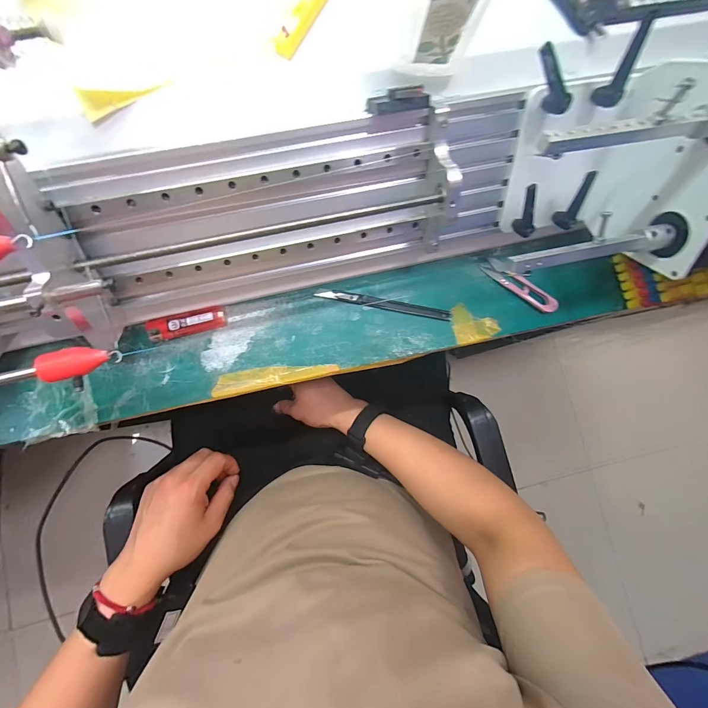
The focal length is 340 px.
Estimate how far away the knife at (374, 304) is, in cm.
37.5
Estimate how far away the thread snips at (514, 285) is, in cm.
38.7
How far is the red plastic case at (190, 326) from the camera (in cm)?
35.4
